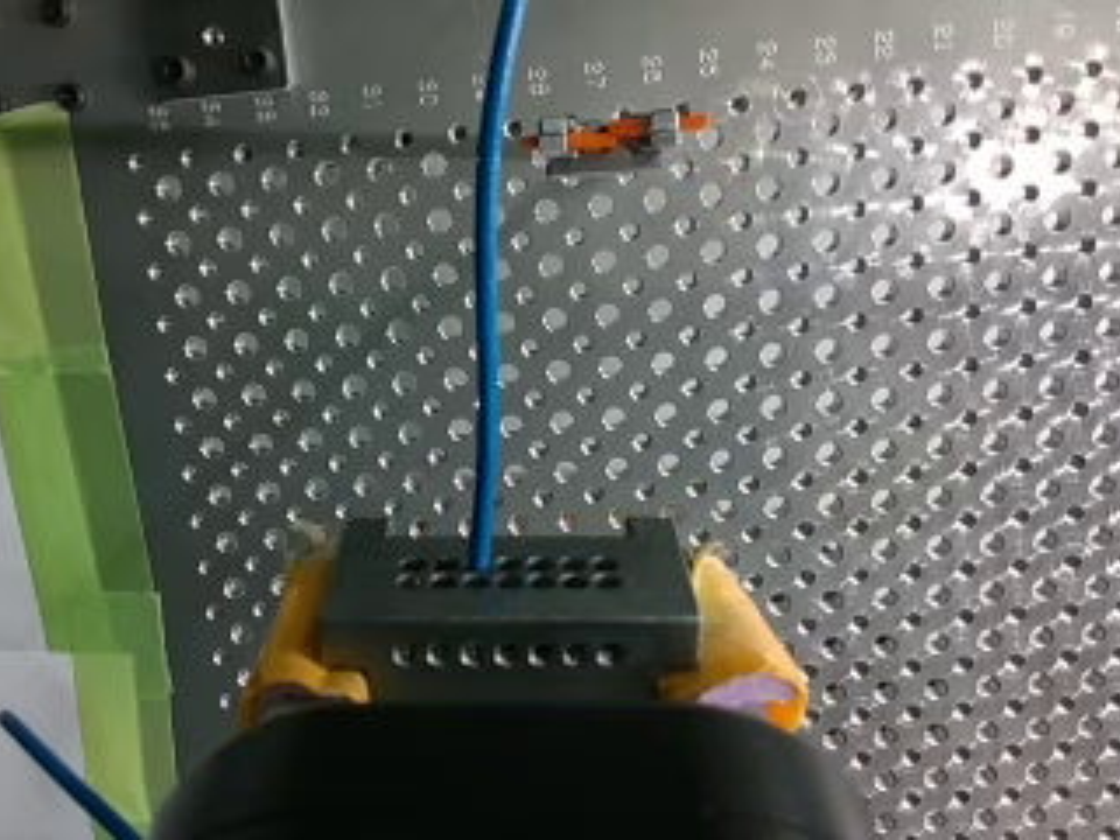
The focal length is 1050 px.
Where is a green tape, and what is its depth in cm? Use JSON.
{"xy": [15, 176], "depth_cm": 39.8}
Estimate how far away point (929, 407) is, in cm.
39.6
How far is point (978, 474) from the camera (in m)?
0.402
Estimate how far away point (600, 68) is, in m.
0.375
